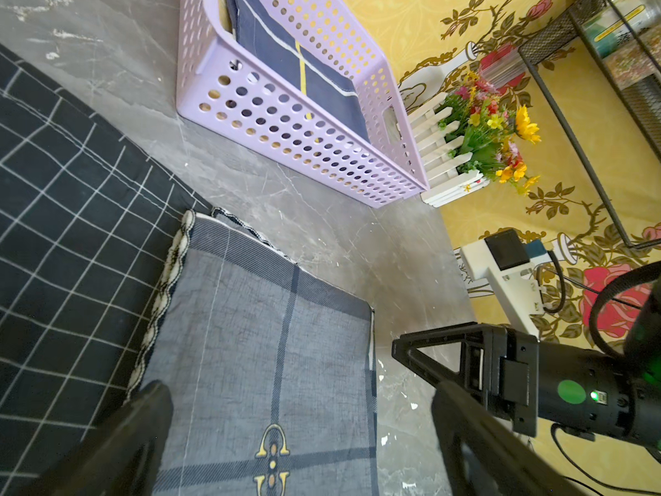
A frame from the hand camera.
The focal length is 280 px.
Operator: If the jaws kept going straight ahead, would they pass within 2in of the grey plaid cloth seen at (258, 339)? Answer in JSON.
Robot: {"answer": false}
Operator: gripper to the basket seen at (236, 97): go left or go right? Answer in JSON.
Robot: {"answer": "left"}
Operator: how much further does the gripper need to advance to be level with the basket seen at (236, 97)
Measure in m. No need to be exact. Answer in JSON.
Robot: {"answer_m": 0.18}
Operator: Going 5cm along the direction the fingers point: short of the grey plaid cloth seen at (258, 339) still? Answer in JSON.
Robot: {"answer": true}
